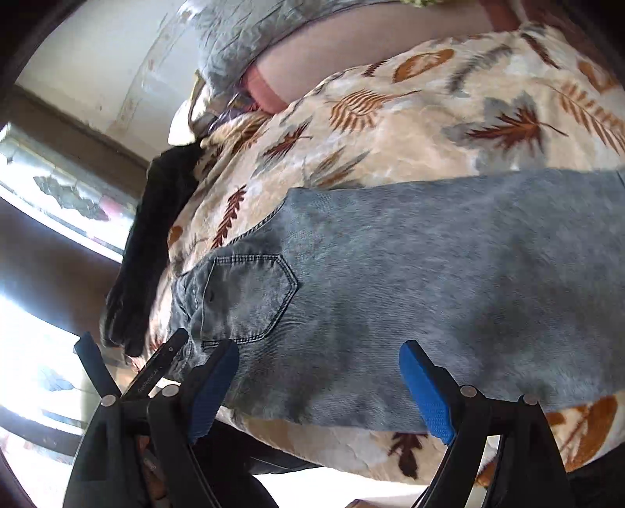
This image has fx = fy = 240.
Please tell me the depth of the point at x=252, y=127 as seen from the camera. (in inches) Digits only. 22.2
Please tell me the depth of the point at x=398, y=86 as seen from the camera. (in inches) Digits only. 10.7
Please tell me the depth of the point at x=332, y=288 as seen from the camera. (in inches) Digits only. 8.0
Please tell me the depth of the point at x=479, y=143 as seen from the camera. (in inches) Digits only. 6.7
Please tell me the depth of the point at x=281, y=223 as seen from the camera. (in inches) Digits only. 11.5
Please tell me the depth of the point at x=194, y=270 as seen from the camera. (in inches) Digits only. 12.7
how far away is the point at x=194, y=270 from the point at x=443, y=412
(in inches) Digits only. 13.6
